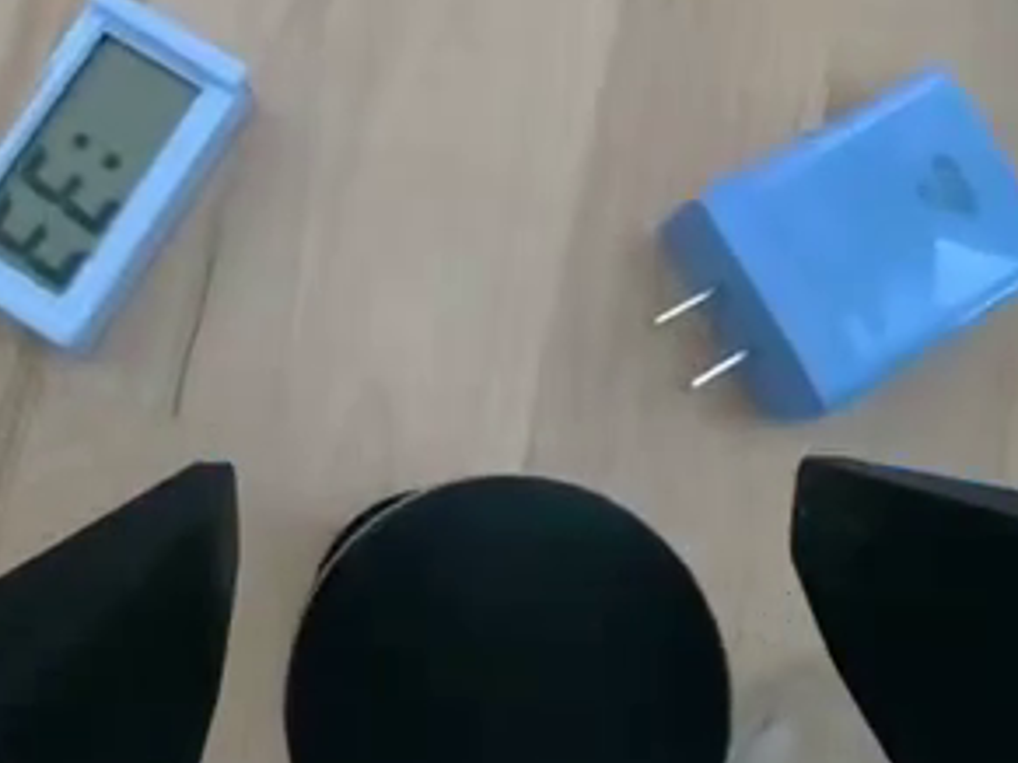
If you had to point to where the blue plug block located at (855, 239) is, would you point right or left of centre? Right
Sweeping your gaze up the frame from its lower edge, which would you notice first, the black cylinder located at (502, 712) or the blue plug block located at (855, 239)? The black cylinder
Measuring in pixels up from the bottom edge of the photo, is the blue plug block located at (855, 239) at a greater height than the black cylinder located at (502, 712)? Yes
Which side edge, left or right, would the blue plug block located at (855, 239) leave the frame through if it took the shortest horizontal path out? Right
